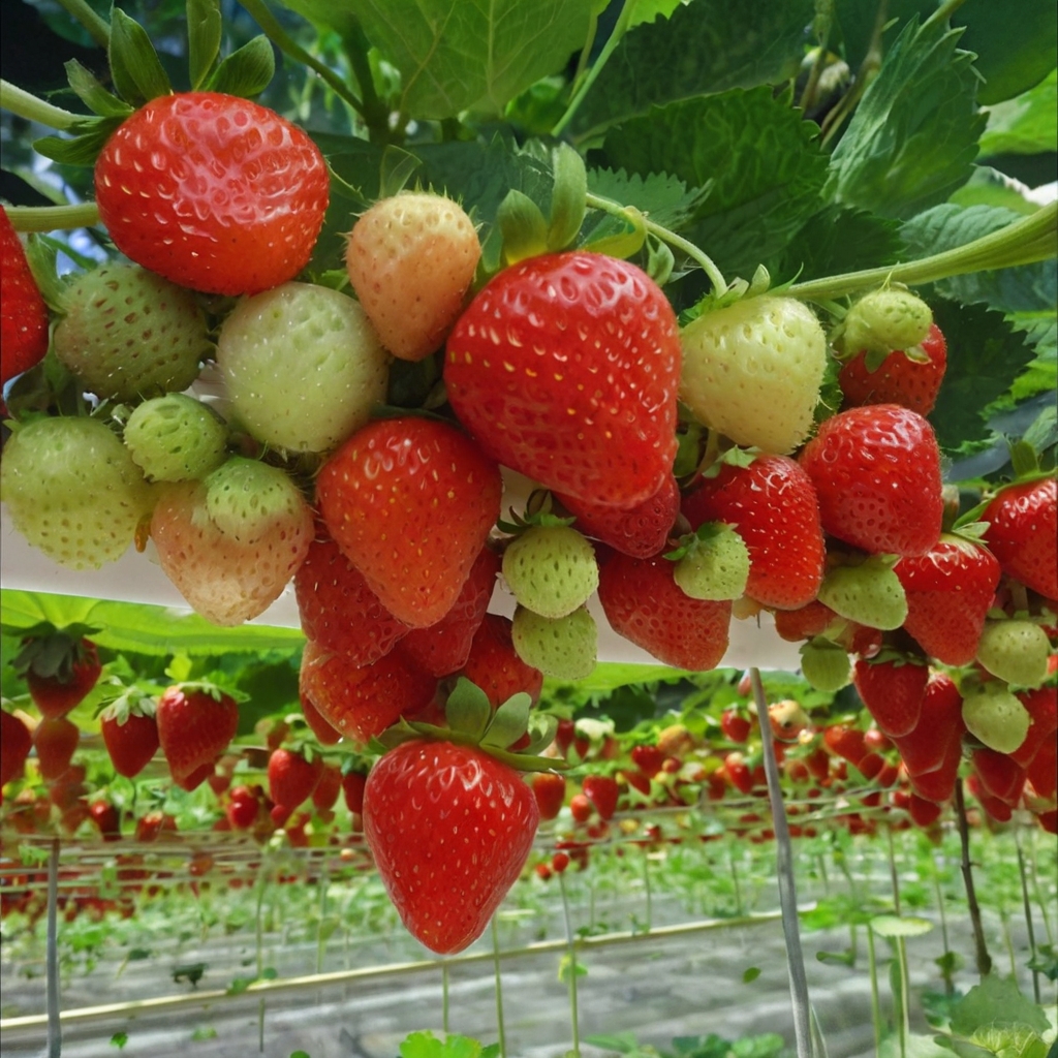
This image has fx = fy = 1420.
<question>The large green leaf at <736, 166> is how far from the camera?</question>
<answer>13.0 in</answer>
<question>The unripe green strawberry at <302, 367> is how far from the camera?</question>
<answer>10.0 in</answer>
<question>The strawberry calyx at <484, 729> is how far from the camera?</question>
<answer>12.5 in</answer>
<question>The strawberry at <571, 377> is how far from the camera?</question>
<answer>9.8 in</answer>
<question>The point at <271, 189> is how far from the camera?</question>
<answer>9.9 in</answer>
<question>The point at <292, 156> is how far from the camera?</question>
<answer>10.1 in</answer>
